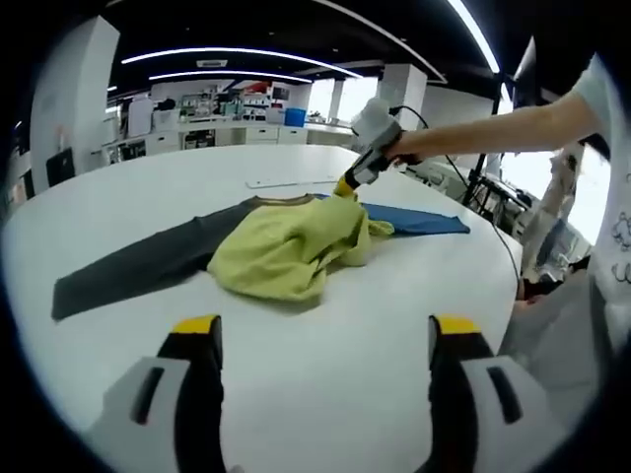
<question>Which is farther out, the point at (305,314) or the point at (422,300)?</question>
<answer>point at (422,300)</answer>
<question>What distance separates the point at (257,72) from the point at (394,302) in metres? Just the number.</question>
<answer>6.953</answer>
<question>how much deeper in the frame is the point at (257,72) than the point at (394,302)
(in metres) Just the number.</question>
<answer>4.437</answer>
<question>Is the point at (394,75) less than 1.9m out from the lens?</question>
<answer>No.</answer>
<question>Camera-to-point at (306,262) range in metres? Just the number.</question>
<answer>0.270</answer>
